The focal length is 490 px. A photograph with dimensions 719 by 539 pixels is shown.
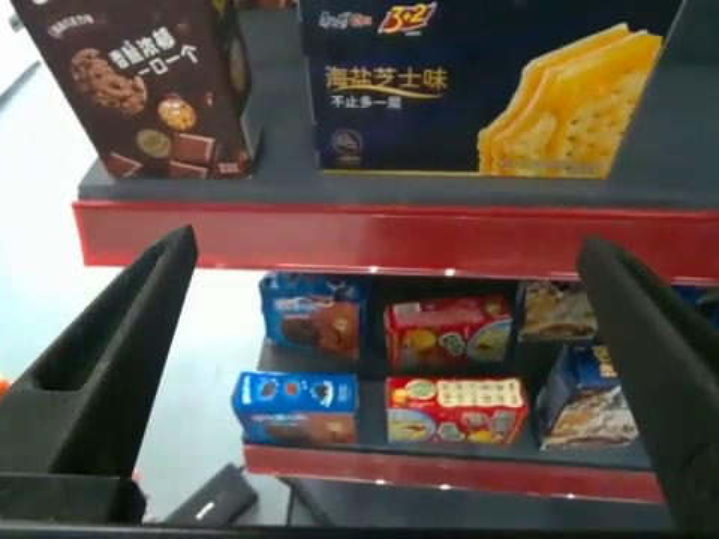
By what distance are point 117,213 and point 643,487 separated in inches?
22.39

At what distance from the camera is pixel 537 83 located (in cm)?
22.2

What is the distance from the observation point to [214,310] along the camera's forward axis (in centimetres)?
135.6

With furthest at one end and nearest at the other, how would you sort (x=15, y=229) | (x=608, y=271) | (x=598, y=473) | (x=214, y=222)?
1. (x=15, y=229)
2. (x=598, y=473)
3. (x=214, y=222)
4. (x=608, y=271)

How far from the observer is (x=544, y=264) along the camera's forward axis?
0.853 feet

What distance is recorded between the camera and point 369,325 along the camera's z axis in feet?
2.03

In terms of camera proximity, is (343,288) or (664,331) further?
(343,288)

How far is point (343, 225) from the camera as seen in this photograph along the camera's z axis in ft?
0.84

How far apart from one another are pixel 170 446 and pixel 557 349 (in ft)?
2.84

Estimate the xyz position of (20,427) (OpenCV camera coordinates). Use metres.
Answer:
(-0.050, 0.023, 0.071)

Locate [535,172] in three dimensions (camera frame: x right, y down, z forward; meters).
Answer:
(0.091, -0.050, 0.256)

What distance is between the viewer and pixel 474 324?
0.56 m

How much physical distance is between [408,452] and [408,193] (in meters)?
0.37

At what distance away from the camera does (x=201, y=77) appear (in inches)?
8.93

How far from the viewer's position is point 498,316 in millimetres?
558

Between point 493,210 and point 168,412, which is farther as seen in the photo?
point 168,412

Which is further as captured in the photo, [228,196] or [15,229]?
[15,229]

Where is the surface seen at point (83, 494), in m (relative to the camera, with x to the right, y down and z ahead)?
(-0.037, 0.030, 0.063)

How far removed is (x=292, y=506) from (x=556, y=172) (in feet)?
2.61

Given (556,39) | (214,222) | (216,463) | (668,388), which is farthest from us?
(216,463)

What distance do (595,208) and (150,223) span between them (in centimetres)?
23.2

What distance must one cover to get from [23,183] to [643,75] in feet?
6.42

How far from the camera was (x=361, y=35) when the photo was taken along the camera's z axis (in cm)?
21.4
